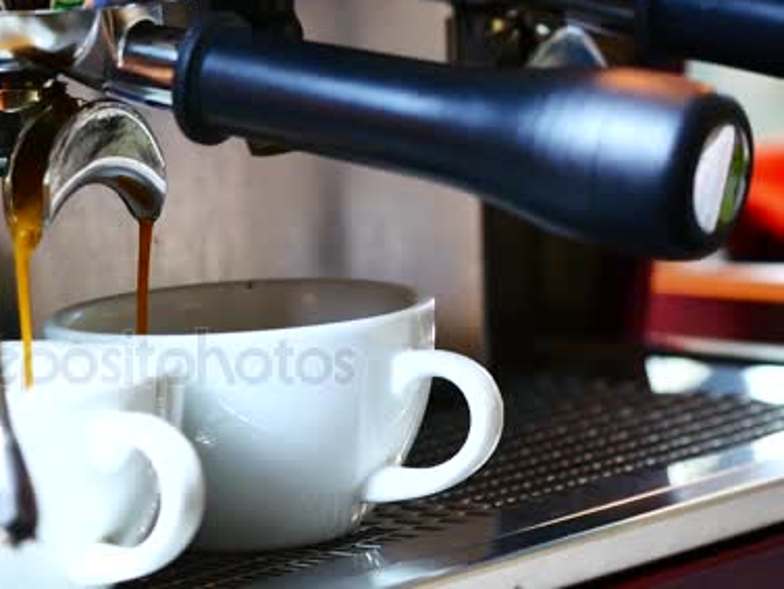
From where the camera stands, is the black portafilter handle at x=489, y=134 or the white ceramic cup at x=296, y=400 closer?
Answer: the black portafilter handle
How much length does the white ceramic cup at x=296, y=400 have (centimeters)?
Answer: 11.3 cm
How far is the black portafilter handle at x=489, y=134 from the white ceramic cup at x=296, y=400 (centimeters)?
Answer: 13.0 cm
